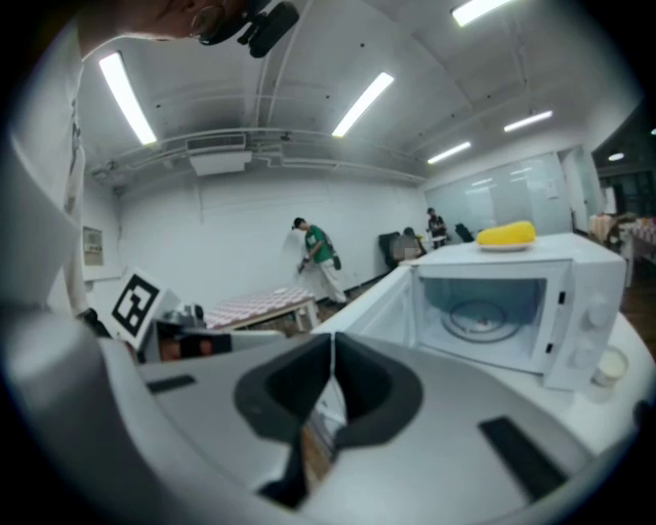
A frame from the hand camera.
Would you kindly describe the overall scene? A gripper is in the foreground of a large white room with bright strip lights on the ceiling. To the right, a white appliance stands open on a white table with a yellow item on top. Further back, a few people are near the walls, and there is a low table with a checked cover.
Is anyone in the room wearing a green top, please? Yes, someone is.
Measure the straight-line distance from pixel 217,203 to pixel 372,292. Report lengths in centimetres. 321 cm
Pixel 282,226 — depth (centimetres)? 290 cm
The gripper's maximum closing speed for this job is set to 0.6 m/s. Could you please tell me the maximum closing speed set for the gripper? 0.6 m/s
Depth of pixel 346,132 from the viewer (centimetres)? 310 cm
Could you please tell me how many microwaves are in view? There is one microwave in view.
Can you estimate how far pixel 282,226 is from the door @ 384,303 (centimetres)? 295 cm
